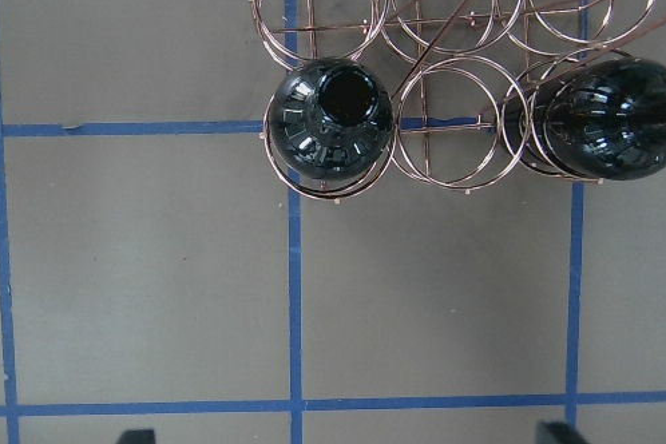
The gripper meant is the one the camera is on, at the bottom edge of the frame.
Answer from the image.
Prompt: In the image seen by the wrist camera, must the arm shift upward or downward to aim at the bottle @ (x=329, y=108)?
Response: up

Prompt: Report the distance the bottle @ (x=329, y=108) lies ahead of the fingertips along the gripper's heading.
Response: approx. 106 millimeters

